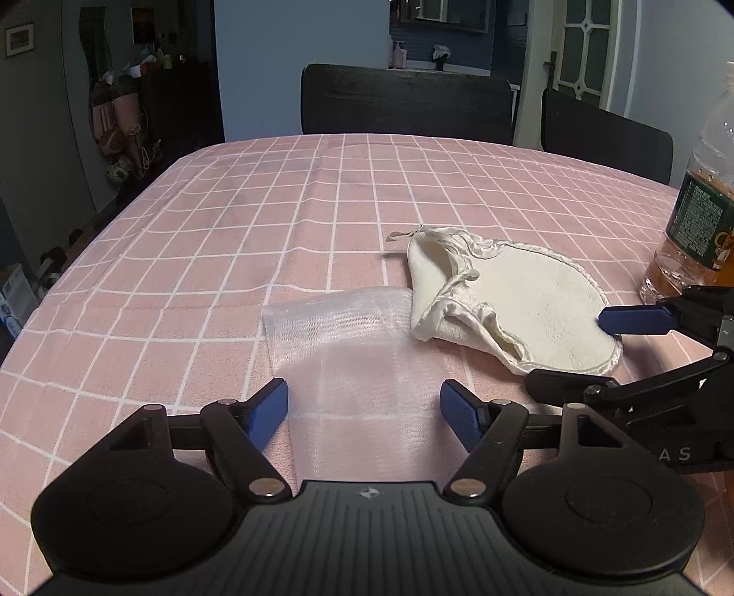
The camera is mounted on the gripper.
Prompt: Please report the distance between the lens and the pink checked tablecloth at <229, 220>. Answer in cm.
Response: 30.6

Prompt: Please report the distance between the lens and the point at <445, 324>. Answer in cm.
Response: 17.7

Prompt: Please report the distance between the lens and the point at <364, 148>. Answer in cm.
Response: 47.0

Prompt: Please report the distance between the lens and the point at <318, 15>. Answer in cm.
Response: 125.6

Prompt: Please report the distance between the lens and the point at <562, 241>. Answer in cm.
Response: 29.1

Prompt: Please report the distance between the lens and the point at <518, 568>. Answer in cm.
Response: 3.9

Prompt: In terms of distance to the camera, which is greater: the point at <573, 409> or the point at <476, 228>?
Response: point at <476, 228>

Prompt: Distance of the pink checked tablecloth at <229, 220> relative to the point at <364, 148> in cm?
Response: 25.8

